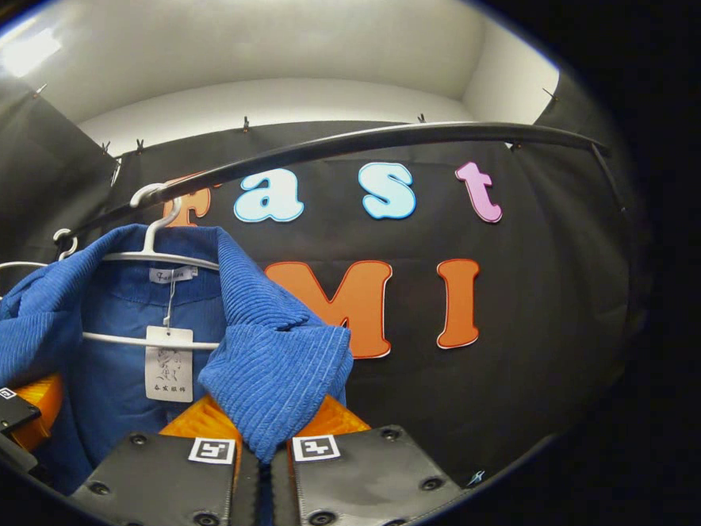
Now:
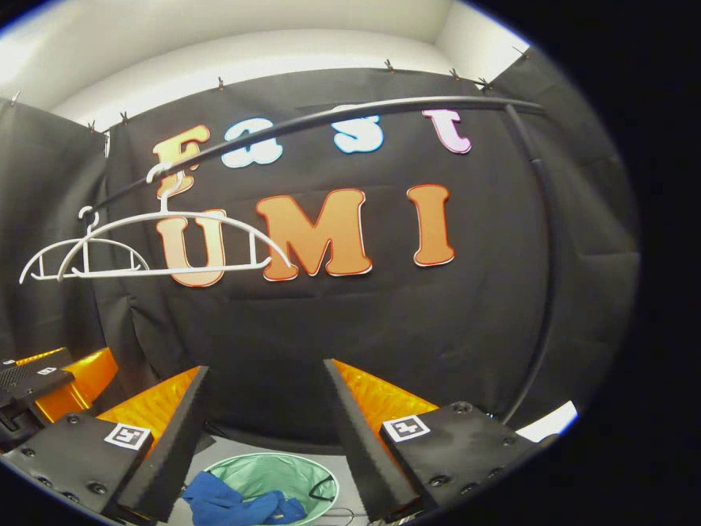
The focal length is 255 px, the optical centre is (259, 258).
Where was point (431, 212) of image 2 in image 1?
[460, 289]
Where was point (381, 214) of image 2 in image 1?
[406, 292]
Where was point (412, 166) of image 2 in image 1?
[444, 237]
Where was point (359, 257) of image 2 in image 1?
[378, 339]
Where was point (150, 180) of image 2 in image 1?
[136, 203]
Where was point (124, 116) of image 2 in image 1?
[140, 144]
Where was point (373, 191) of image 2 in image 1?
[401, 265]
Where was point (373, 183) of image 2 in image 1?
[402, 256]
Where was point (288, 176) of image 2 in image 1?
[307, 240]
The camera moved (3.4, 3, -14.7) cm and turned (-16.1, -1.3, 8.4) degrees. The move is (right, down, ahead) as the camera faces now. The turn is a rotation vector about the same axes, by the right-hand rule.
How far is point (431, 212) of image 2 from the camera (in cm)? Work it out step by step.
In image 1: (460, 289)
Lens distortion: too large to triangulate
Estimated depth ~ 74.0 cm
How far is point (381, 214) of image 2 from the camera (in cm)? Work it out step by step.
In image 1: (406, 292)
Lens distortion: too large to triangulate
Estimated depth ~ 79.8 cm
